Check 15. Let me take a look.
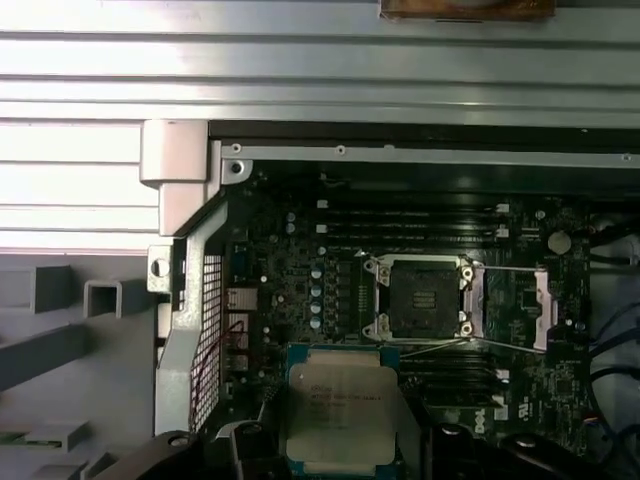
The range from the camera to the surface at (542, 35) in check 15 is 36.4 cm.
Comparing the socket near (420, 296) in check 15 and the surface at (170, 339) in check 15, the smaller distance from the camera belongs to the surface at (170, 339) in check 15.
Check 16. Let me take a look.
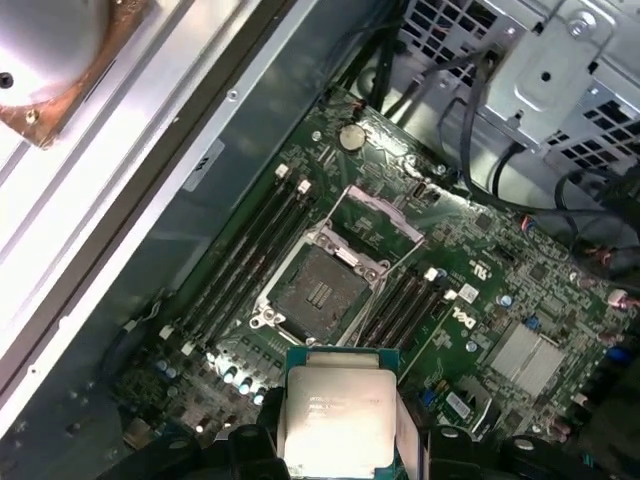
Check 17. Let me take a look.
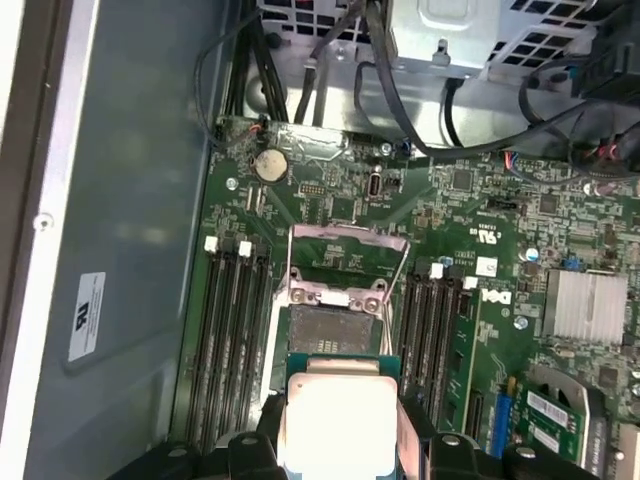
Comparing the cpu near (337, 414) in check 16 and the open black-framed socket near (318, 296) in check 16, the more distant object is the open black-framed socket.
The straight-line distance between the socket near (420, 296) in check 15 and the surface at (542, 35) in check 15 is 26.9 cm.
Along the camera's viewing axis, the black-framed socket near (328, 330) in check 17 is 24.8 cm out.
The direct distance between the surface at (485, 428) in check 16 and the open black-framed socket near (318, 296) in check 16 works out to 14.3 cm.
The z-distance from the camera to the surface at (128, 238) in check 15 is 35.7 cm.
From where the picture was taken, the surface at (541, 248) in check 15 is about 33.8 cm away.
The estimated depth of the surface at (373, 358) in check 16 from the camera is 16.0 cm.
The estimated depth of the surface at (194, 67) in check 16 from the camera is 33.5 cm.
